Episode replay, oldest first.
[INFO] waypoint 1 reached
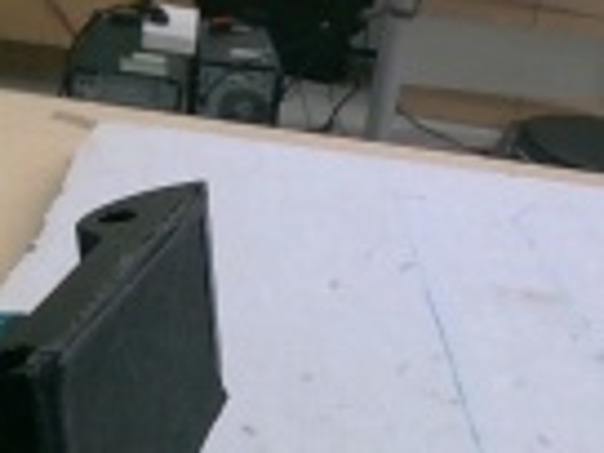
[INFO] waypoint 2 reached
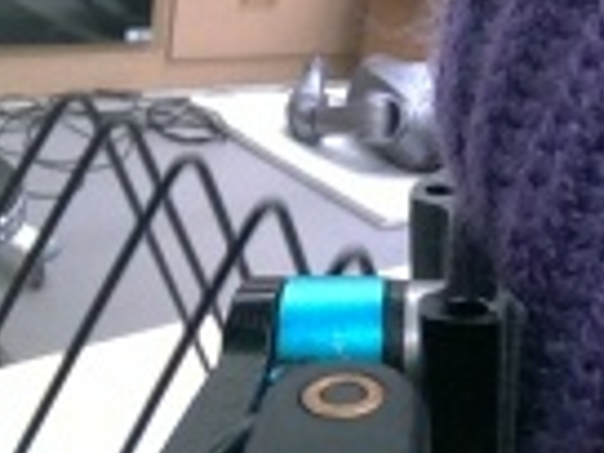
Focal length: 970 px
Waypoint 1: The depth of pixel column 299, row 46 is 113.1 inches.
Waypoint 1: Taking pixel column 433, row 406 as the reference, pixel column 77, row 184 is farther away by 4.4 inches.
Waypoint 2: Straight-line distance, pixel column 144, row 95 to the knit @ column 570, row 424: 115.3 inches.
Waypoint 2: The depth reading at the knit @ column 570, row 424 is 3.5 inches.
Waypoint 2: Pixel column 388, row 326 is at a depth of 3.5 inches.
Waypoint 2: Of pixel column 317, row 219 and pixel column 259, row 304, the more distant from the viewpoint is pixel column 317, row 219.
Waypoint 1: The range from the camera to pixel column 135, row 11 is 68.5 inches.
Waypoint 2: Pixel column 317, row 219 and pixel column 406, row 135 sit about 15.9 inches from each other.
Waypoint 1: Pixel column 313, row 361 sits 11.3 inches from the camera.
